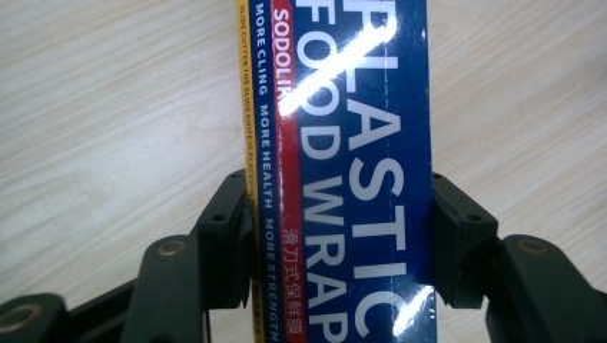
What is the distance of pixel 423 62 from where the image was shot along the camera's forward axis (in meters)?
0.08

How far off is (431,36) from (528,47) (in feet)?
0.23

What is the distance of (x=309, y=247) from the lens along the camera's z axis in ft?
0.25

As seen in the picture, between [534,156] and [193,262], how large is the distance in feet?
0.77

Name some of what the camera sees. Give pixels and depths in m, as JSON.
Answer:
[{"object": "box", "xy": [358, 143], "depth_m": 0.080}]

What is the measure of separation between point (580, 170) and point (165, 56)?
0.920 ft

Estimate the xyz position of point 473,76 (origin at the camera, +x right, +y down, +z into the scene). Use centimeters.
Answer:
(11.0, -6.1, 19.9)

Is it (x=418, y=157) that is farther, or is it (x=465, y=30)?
(x=465, y=30)

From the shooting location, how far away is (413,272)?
8.1 centimetres

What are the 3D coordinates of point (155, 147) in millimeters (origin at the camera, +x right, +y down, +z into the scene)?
(-80, -13, 168)

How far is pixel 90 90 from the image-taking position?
16.2 cm

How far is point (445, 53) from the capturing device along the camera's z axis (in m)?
0.20

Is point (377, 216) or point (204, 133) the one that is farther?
point (204, 133)

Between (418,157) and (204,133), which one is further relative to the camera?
(204,133)

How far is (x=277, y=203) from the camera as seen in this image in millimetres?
78

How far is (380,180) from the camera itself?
8.0cm

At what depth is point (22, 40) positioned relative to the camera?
156 millimetres

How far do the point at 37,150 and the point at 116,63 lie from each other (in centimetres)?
6.0
